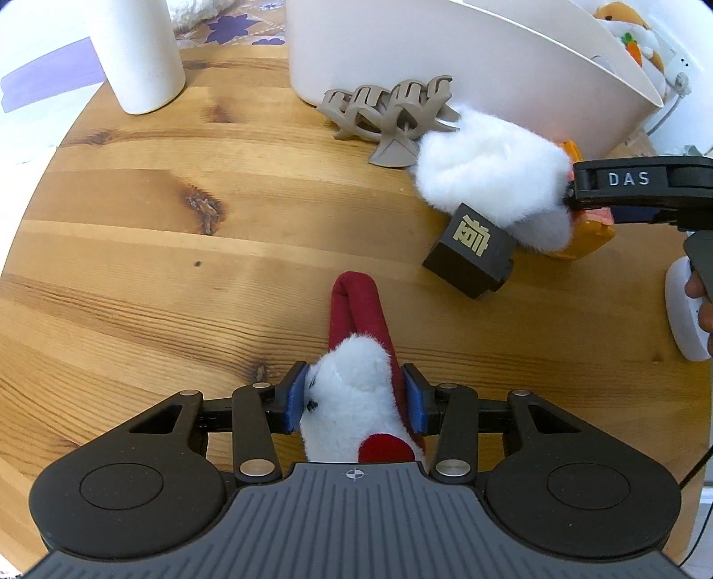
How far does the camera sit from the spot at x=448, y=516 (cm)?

4.7 cm

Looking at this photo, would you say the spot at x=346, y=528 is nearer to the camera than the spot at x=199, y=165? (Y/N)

Y

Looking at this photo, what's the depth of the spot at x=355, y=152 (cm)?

21.6 cm

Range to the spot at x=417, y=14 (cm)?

12.3 cm

